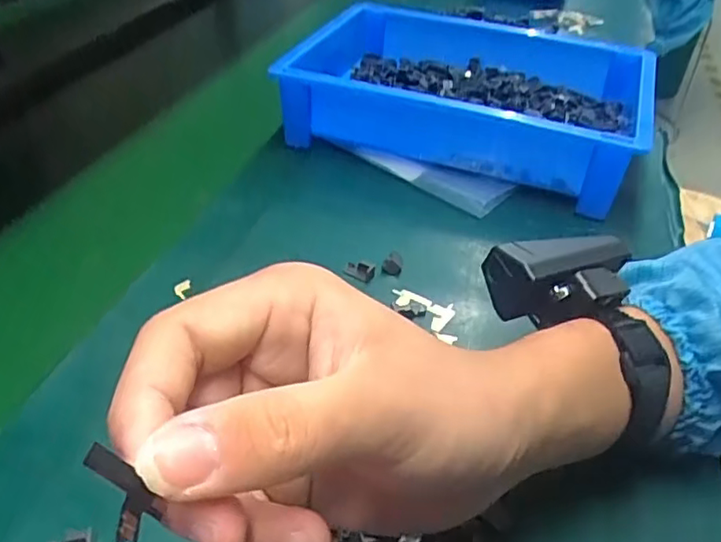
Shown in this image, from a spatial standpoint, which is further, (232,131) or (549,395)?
(232,131)

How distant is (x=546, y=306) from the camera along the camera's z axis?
0.910ft

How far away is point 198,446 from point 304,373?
56 millimetres

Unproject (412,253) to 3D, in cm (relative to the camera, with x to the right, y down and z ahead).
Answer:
(3.8, -1.3, 43.9)

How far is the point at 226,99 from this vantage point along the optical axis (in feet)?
1.789

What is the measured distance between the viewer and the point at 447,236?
454mm

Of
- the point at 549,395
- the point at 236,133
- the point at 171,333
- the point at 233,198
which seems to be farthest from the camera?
the point at 236,133

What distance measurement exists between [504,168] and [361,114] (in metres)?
0.124

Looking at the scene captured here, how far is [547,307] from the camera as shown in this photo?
0.278 metres

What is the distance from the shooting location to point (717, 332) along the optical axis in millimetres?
270

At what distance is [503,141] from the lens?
46.9cm

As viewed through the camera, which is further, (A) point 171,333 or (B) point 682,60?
(B) point 682,60

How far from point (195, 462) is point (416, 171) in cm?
40.1

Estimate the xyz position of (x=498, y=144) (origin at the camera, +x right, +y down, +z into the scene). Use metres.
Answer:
(0.108, -0.099, 0.472)

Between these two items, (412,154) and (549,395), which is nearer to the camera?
(549,395)

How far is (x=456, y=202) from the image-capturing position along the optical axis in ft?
1.570

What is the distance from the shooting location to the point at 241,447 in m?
0.142

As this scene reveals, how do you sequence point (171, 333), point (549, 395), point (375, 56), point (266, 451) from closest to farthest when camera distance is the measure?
point (266, 451) → point (171, 333) → point (549, 395) → point (375, 56)

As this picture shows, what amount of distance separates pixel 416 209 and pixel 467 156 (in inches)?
2.44

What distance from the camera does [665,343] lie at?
0.894 feet

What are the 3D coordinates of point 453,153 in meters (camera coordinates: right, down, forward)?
(0.076, -0.095, 0.489)

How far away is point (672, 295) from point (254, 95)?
37.5cm
